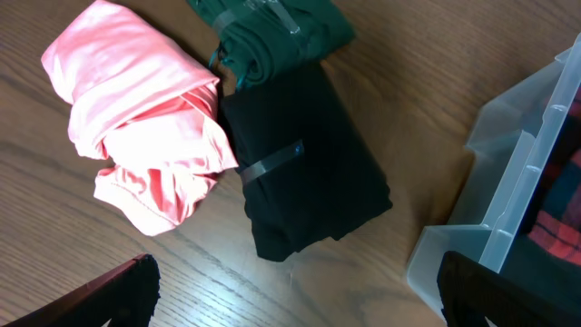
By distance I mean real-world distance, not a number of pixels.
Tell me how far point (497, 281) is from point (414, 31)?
1.162ft

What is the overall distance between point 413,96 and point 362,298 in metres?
0.235

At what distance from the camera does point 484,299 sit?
73 millimetres

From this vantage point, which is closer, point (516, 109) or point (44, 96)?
point (516, 109)

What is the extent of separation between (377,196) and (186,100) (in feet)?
0.689

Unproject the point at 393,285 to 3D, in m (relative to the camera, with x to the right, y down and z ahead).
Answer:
(0.109, 0.132, 0.319)

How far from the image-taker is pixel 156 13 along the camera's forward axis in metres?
0.336

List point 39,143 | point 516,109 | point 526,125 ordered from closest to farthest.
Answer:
point 526,125
point 516,109
point 39,143

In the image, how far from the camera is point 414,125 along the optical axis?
0.341m

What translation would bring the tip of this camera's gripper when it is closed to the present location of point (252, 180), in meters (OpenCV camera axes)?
(-0.037, -0.018, 0.185)

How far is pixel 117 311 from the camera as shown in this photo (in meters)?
0.075

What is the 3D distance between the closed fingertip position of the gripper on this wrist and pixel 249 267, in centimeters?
23.4

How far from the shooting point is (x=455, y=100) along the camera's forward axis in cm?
34.8

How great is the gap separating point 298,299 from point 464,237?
0.173m

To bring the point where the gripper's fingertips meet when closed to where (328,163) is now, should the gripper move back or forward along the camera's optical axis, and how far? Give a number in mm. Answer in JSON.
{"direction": "forward", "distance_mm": 193}

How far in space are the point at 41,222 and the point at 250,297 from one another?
231 millimetres

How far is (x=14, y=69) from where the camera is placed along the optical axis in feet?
1.049

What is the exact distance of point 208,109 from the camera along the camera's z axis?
0.949ft

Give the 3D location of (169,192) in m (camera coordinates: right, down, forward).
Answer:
(-0.118, 0.027, 0.280)

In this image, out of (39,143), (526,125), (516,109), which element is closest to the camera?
(526,125)

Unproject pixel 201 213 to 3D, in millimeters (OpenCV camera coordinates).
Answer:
(-97, 53, 315)

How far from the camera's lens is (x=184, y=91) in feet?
0.934

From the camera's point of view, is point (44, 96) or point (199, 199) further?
point (44, 96)

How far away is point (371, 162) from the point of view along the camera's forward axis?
30.7cm

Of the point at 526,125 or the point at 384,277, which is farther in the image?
the point at 384,277

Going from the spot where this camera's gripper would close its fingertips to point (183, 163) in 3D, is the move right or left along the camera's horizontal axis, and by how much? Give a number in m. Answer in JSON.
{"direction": "left", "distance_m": 0.101}

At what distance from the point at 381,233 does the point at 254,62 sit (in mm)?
226
